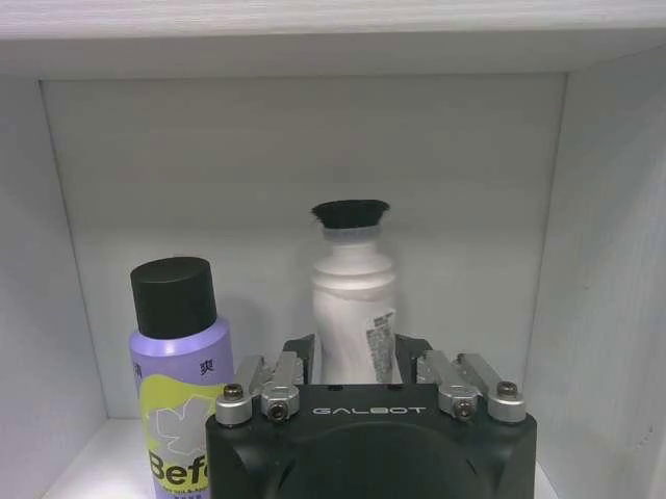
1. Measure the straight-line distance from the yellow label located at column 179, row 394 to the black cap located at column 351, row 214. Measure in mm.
It comes to 106 mm.
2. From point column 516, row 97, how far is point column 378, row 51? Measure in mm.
That's roughly 89 mm.
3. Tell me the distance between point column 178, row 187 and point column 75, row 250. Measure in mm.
~72 mm
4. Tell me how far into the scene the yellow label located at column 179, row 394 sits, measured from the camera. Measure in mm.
I'd estimate 174 mm.
